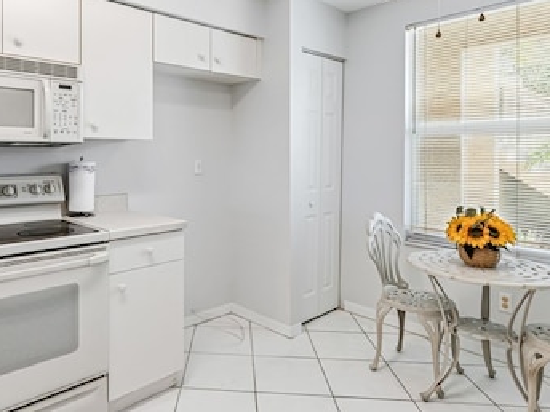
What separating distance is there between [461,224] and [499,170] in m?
0.86

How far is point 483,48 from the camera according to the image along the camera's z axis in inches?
122

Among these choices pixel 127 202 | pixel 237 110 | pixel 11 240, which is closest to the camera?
pixel 11 240

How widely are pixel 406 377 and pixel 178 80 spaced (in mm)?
2416

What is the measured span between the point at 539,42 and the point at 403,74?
82 cm

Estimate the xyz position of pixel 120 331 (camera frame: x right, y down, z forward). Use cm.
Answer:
(-79, 62, 210)

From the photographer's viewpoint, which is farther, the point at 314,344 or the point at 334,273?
the point at 334,273

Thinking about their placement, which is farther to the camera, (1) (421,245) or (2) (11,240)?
(1) (421,245)

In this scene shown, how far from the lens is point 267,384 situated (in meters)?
2.59

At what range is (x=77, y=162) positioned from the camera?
2.35 m

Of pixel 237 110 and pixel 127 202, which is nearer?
pixel 127 202

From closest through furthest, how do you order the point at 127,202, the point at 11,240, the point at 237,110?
1. the point at 11,240
2. the point at 127,202
3. the point at 237,110

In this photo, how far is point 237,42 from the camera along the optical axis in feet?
9.64

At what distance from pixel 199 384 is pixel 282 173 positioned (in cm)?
148

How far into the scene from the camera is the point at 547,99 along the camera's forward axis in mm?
2894

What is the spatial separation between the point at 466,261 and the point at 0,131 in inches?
97.6

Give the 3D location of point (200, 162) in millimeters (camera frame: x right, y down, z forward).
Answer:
(-594, -349, 3199)

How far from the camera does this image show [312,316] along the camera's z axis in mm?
3553

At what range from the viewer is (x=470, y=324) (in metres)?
2.74

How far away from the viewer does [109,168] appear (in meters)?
2.61

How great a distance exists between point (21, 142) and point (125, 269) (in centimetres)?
83

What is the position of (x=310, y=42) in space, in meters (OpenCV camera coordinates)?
(0.25, -1.26, 3.19)

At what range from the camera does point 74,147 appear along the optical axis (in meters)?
2.42
